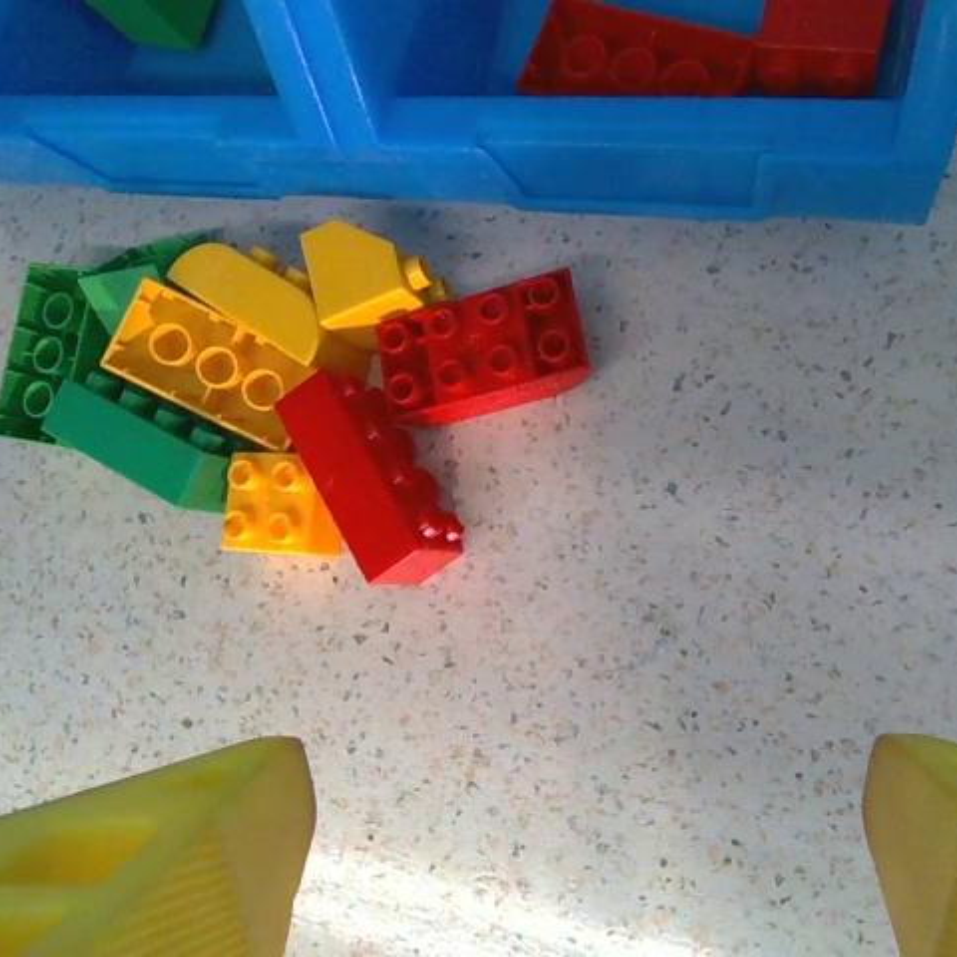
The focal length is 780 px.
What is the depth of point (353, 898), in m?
0.240
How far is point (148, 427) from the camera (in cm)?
24.3
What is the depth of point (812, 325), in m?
0.226
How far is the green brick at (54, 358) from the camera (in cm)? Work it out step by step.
Physical span ~ 6.1 cm
Edge pixels: (35, 439), (77, 269)
Span in pixels = sqrt((77 - 35)**2 + (439 - 269)**2) = 175 px
Distance from the camera = focal length * physical span / span in pixels = 780 * 6.1 / 175 = 27.2 cm
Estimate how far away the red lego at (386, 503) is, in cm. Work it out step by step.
Physical span ~ 6.7 cm
Edge pixels: (315, 376), (427, 576)
Span in pixels = sqrt((427 - 315)**2 + (576 - 376)**2) = 229 px
Distance from the camera = focal length * physical span / span in pixels = 780 * 6.7 / 229 = 22.8 cm
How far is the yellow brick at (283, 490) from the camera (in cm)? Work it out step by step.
Physical span ~ 3.0 cm
Edge pixels: (281, 553), (285, 455)
Span in pixels = sqrt((285 - 281)**2 + (553 - 455)**2) = 98 px
Distance from the camera = focal length * physical span / span in pixels = 780 * 3.0 / 98 = 23.9 cm
